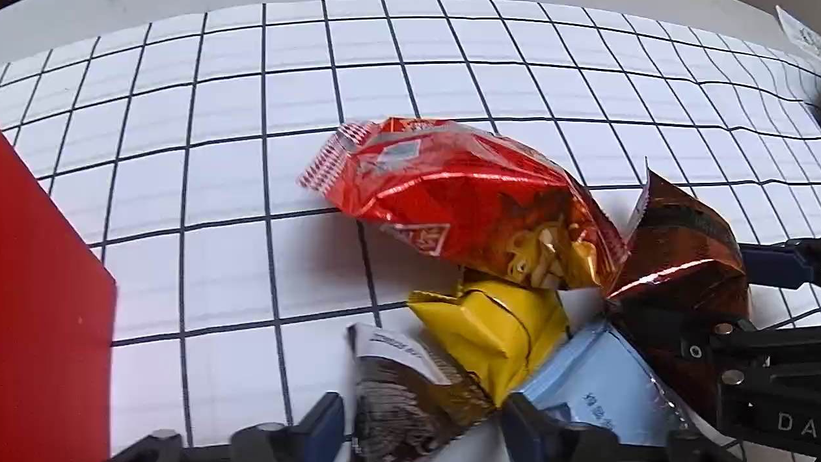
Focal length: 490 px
If a marble started at the light blue packet at 593,380 and rolled straight toward the right edge of the photo, would it cross the photo's centre line?
=> no
Is a right pan the correct fix for the light blue packet at 593,380 being off-centre?
=> yes
